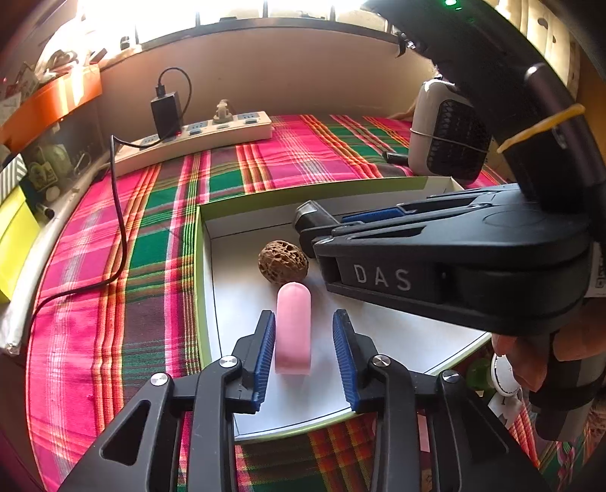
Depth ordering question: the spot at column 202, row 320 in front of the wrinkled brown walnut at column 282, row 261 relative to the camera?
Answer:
Yes.
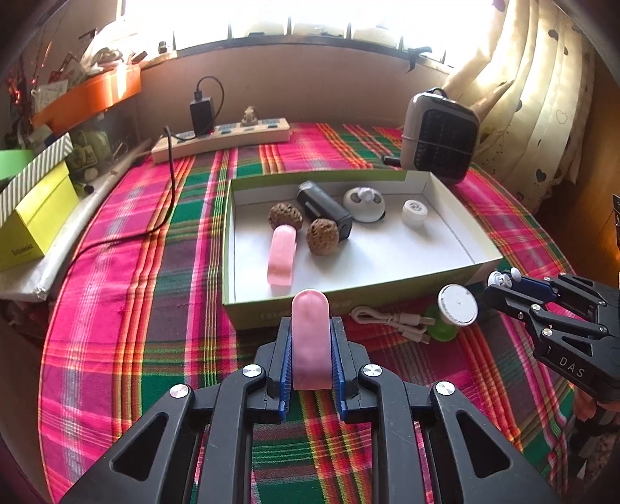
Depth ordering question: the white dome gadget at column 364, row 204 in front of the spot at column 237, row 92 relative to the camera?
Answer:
Yes.
